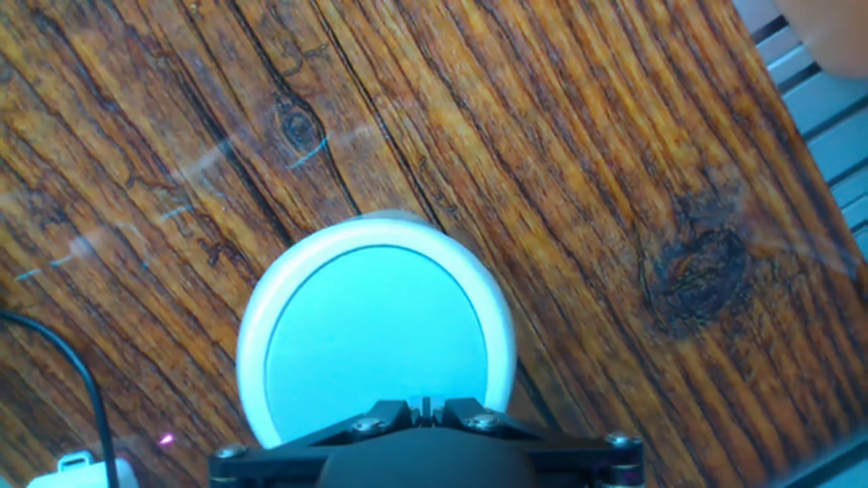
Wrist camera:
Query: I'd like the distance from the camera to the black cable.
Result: ~41.9 cm
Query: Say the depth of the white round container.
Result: ~27.5 cm
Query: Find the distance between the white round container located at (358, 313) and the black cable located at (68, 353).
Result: ~26.3 cm
